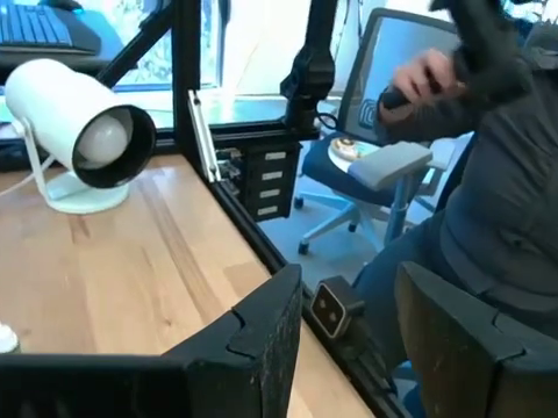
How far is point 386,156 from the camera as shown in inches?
37.06

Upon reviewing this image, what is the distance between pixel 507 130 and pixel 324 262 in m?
1.180

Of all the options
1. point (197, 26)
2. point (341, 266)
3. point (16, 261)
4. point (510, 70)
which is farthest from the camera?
point (341, 266)

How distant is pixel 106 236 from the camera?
477 millimetres

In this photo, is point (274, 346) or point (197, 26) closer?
point (274, 346)

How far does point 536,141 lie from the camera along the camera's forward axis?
53.6 centimetres

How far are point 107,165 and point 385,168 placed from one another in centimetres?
62.4

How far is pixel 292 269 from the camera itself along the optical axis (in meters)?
0.099

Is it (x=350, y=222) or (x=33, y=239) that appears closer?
(x=33, y=239)

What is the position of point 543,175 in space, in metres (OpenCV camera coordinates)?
(0.397, -0.050, 0.536)

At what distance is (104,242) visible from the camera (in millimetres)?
468

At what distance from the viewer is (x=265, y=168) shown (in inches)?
31.14

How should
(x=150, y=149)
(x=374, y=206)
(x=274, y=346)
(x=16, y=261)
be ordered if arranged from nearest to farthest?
(x=274, y=346) → (x=16, y=261) → (x=150, y=149) → (x=374, y=206)

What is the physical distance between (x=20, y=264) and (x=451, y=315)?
18.56 inches

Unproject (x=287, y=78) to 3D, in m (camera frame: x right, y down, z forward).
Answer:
(0.018, -0.255, 0.736)

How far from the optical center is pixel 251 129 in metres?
0.780

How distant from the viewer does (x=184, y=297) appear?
407 mm

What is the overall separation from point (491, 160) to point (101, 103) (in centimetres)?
57.0

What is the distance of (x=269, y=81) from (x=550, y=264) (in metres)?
3.201

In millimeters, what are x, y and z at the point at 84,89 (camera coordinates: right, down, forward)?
(-222, -137, 445)

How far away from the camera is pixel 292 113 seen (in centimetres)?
78.4

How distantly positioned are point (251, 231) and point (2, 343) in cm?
28.9
